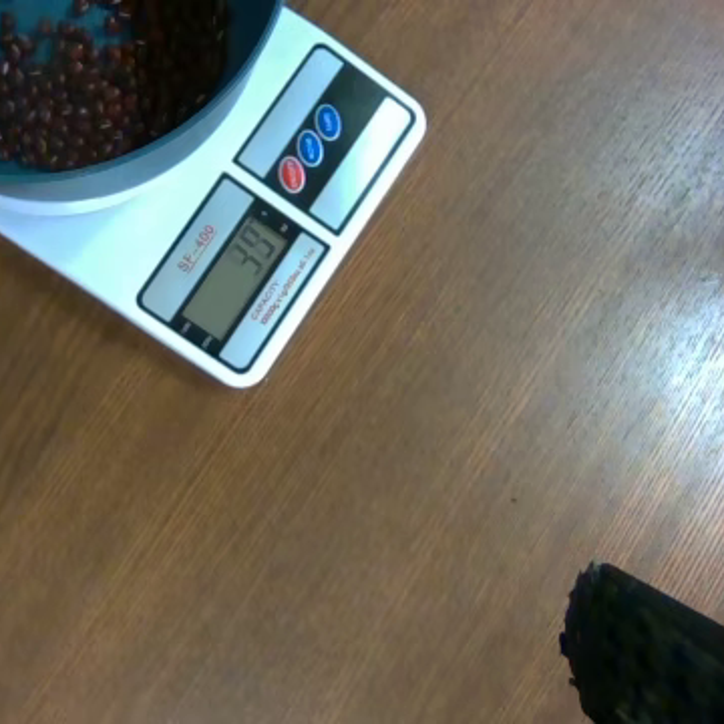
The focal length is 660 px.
### to reach the scale at pixel (206, 254) do the jaws go right?
A) Yes
B) No
B

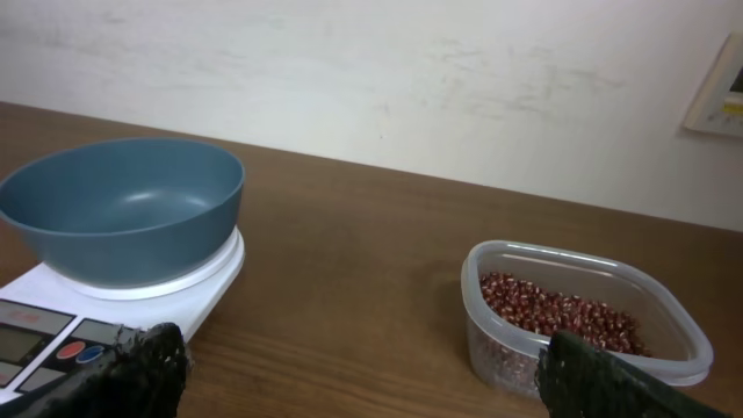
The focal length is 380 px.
### to reach the bowl at pixel (120, 207) do the jaws go right?
A) No
B) Yes
A

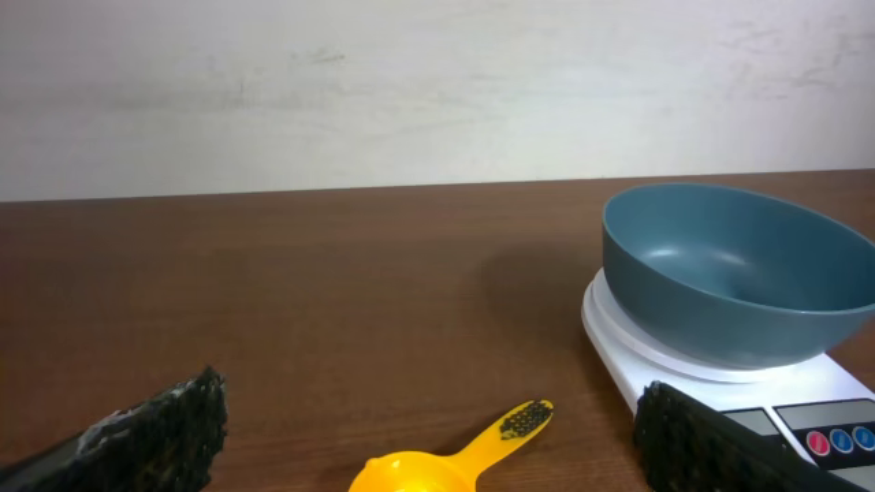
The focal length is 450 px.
### to reach the scale at pixel (803, 403) do the jaws go right?
A) No
B) Yes
B

